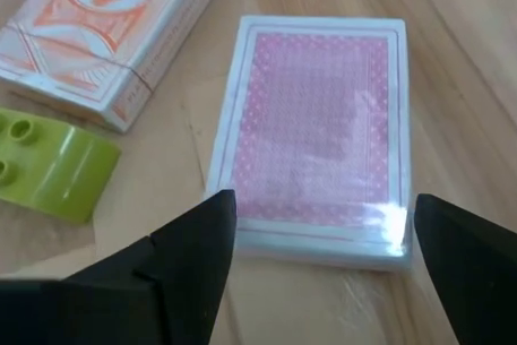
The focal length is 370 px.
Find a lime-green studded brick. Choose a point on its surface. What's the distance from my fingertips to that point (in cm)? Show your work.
Where the fingertips would meet: pixel (328, 206), depth: about 10.9 cm
Lime-green studded brick: pixel (24, 158), depth: about 12.8 cm
Ahead = object depth - fingertip depth = 12.8 - 10.9 = 1.9 cm
Right of the fingertips: about -10.5 cm
Down from the fingertips: about -1.3 cm
Straight-line distance = sqrt(ahead^2 + right^2 + down^2) = sqrt(1.9^2 + (-10.5)^2 + (-1.3)^2) = 10.7 cm
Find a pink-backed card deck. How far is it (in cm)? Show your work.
Location: (310, 158)
Edge pixels: (215, 140), (409, 144)
Span in pixels = sqrt((409 - 215)^2 + (144 - 140)^2) = 194 px
Real span: about 6.6 cm
Depth = focal length * real span / span in pixels = 370 * 6.6 / 194 = 12.6 cm
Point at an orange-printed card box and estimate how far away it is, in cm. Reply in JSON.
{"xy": [82, 52], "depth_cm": 14.9}
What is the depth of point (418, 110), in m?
0.148
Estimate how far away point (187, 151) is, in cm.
14.8
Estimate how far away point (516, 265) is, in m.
0.065
